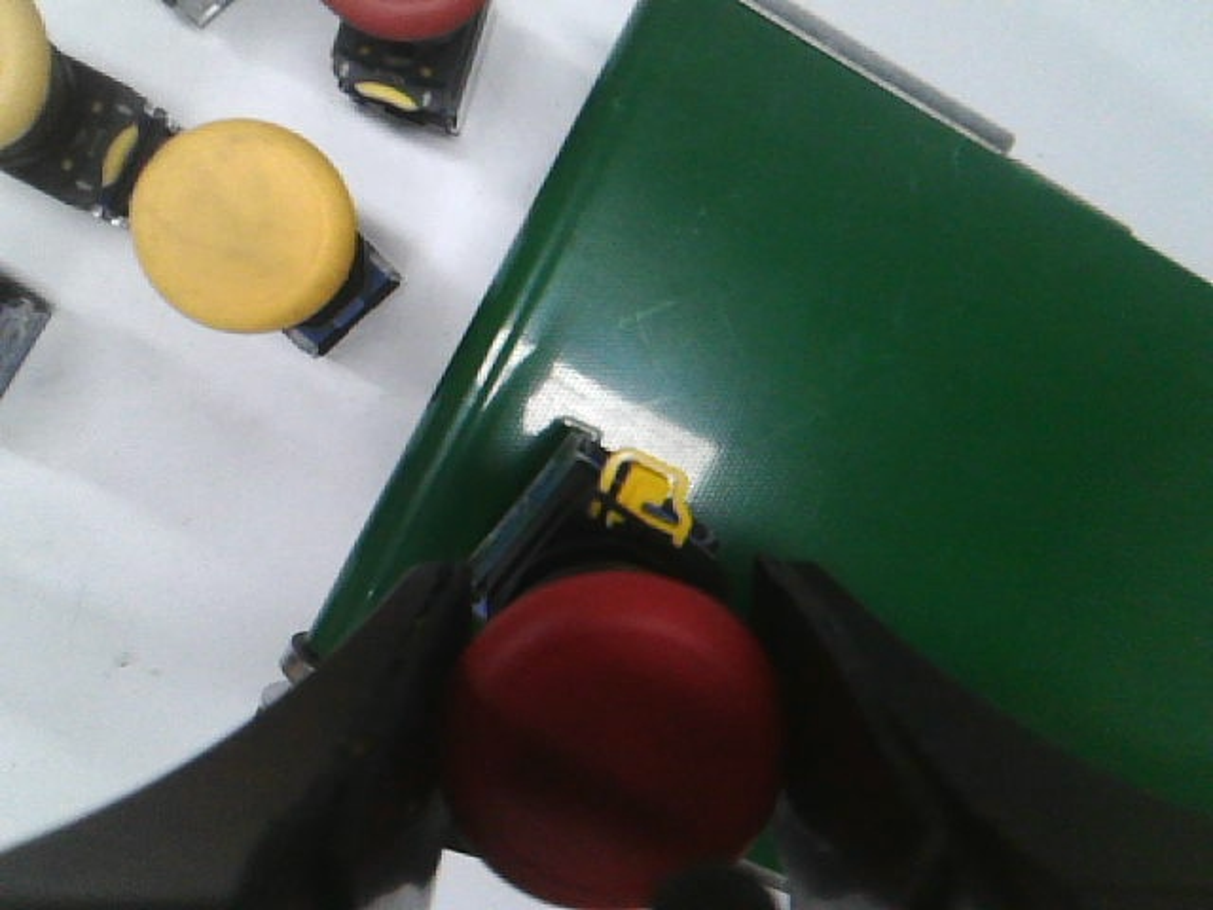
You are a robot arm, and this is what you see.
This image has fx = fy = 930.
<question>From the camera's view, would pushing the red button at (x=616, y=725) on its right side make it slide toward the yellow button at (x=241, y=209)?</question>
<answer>Yes.</answer>
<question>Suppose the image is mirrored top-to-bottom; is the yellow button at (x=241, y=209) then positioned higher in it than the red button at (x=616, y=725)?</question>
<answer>No.</answer>
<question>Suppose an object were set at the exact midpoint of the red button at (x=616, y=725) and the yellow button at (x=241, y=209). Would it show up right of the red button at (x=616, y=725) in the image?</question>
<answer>No.</answer>
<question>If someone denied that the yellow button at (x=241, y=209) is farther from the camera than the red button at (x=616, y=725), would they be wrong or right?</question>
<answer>Wrong.</answer>
